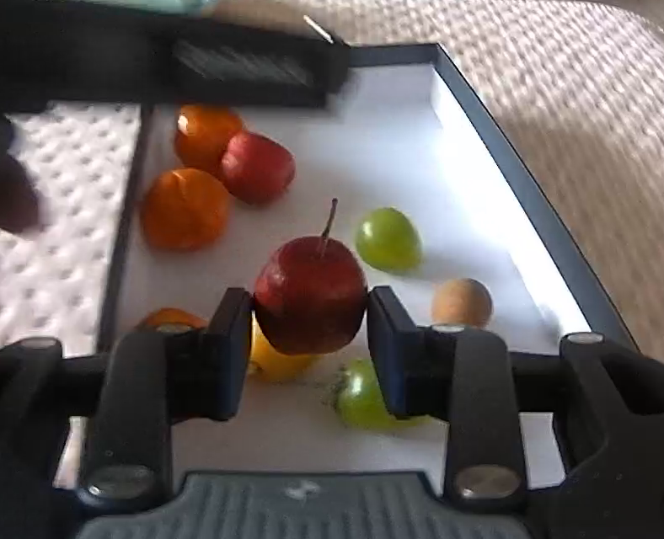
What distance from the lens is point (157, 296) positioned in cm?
26.7

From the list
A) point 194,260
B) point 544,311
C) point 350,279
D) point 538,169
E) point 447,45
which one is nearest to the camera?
point 350,279

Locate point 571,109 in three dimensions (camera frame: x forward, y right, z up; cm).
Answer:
(39.3, 16.4, 10.3)

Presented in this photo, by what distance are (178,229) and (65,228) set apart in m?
0.073

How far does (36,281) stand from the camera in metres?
0.272

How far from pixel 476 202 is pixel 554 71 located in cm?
18.8

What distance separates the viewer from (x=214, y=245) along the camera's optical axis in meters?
0.291

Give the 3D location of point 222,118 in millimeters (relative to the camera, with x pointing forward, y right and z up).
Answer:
(311, -56, 77)

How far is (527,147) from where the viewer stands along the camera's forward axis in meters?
0.359

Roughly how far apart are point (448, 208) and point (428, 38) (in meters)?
0.224

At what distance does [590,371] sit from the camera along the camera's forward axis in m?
0.083

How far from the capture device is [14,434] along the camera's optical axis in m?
0.065

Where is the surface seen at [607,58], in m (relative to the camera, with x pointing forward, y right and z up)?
(0.453, 0.227, 0.162)

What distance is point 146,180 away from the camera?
0.945 ft

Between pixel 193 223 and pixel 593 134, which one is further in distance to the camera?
pixel 593 134

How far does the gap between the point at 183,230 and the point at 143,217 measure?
1.9 cm

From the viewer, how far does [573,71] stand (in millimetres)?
438

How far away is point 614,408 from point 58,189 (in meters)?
0.318

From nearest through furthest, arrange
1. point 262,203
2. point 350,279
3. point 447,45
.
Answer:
point 350,279 < point 262,203 < point 447,45

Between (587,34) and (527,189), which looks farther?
(587,34)

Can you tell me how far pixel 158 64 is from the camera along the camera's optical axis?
0.124 metres

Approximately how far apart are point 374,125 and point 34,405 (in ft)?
1.041

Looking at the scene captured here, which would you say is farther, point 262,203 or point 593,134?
point 593,134
